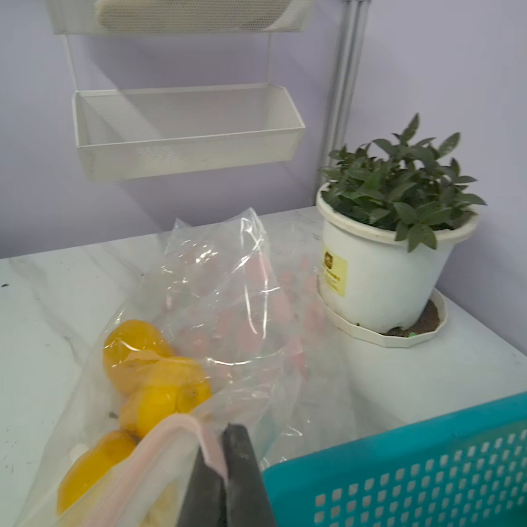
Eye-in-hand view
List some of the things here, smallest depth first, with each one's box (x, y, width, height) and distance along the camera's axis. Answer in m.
green potted plant: [316, 114, 169, 220]; 0.309 m
yellow fruit: [103, 320, 70, 76]; 0.310 m
white plant pot: [316, 185, 162, 149]; 0.359 m
white plant saucer: [323, 289, 124, 59]; 0.395 m
white hanging basket: [73, 83, 232, 98]; 0.543 m

